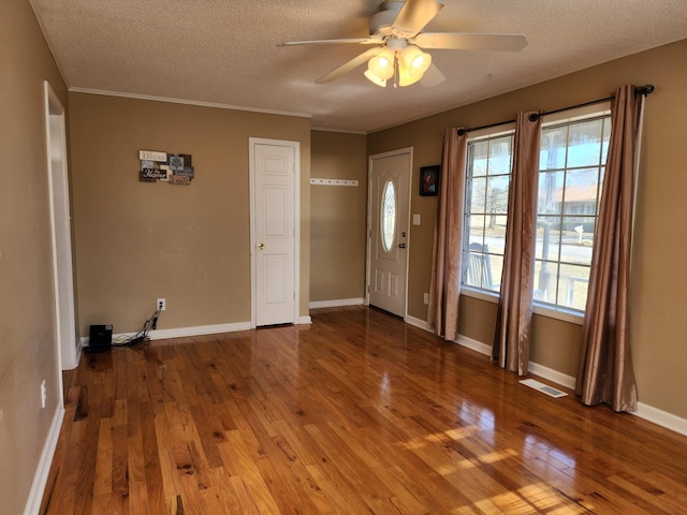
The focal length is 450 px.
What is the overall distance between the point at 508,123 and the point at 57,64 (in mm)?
3674

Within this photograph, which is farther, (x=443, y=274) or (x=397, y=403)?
(x=443, y=274)

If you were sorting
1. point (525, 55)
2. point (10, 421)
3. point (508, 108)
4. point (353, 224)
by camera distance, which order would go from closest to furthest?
1. point (10, 421)
2. point (525, 55)
3. point (508, 108)
4. point (353, 224)

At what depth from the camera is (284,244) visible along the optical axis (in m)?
5.13

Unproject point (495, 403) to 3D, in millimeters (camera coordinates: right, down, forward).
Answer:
(1081, 1043, 3172)

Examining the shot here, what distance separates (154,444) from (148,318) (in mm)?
2204

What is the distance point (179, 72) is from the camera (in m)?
3.54

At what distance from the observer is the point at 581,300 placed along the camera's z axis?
343cm

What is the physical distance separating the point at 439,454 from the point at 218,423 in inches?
54.3

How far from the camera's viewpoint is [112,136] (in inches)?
167

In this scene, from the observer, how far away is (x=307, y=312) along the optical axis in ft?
17.6

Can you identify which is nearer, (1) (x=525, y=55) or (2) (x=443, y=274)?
(1) (x=525, y=55)

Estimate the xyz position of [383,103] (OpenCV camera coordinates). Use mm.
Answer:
(407, -1556, 4500)

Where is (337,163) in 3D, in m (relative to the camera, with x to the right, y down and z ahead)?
(-0.08, -1.28, 6.05)

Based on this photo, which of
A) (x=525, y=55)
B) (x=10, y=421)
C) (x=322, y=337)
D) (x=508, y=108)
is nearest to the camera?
(x=10, y=421)

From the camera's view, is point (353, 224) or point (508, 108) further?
point (353, 224)

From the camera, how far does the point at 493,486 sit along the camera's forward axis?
7.29 ft

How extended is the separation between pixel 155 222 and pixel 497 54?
3433mm

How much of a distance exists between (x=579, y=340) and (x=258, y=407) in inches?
95.3

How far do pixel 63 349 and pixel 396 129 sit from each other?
4243mm

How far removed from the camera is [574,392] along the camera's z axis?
3.32 meters

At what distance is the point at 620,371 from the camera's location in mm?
2975

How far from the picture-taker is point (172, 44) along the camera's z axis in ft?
9.67
